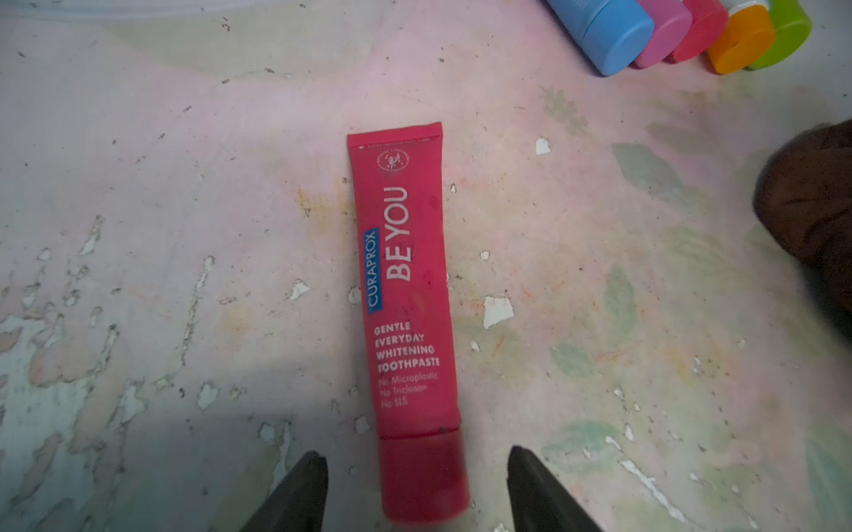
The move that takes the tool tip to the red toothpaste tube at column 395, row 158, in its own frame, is 1cm to the left, 7cm up and 8cm forward.
